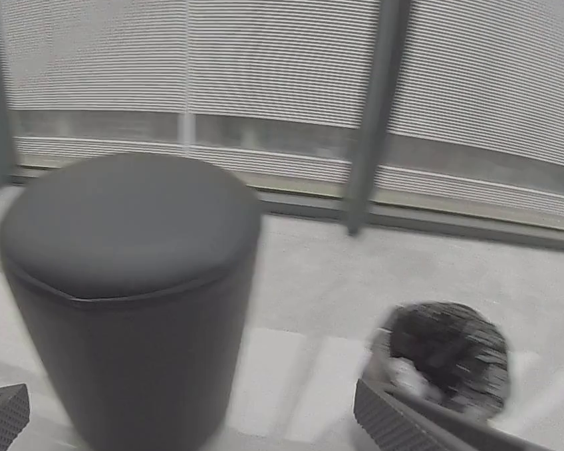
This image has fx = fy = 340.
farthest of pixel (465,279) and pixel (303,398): Pixel (465,279)
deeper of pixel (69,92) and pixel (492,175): Pixel (492,175)
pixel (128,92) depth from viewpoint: 109.4 centimeters
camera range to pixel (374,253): 113.5 centimeters
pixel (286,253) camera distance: 107.1 centimeters
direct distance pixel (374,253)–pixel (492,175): 58.4 centimeters
